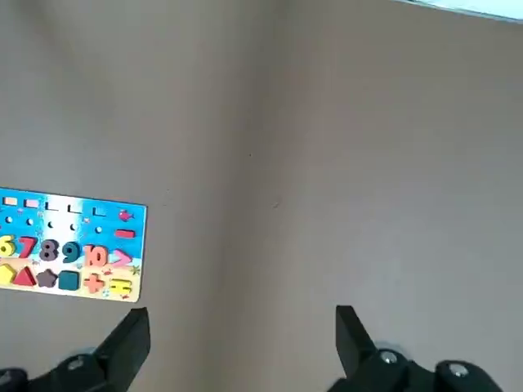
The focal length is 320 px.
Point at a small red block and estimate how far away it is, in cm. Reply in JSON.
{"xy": [24, 278], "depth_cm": 56.3}
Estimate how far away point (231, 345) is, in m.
0.59
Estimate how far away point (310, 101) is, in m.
0.55
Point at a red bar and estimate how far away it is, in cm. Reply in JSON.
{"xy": [120, 233], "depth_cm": 55.9}
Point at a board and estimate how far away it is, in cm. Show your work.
Position in the image: (68, 245)
Endpoints: (64, 294), (75, 197)
Size in the image = √((75 − 64)² + (294 − 197)²) = 98 px
True size ≈ 17.9 cm
Distance = focal length × true size ÷ size in the image = 320 × 17.9 ÷ 98 = 58.4 cm
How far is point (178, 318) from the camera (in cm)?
58.0
